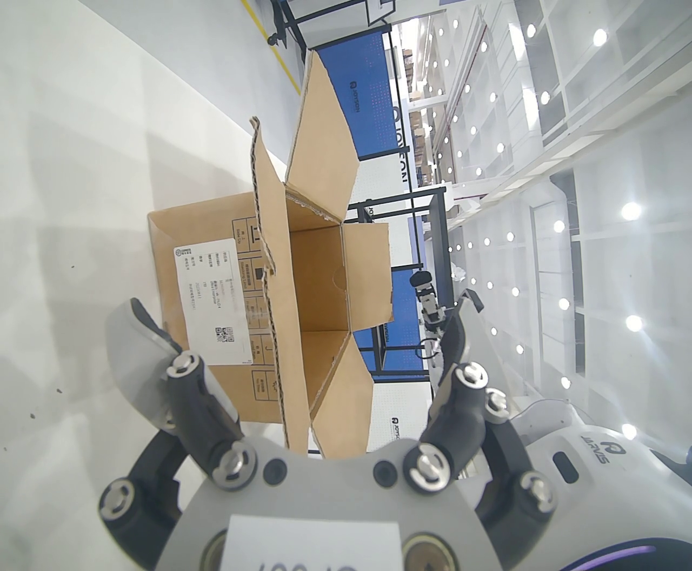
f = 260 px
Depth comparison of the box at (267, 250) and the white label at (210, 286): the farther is the white label.
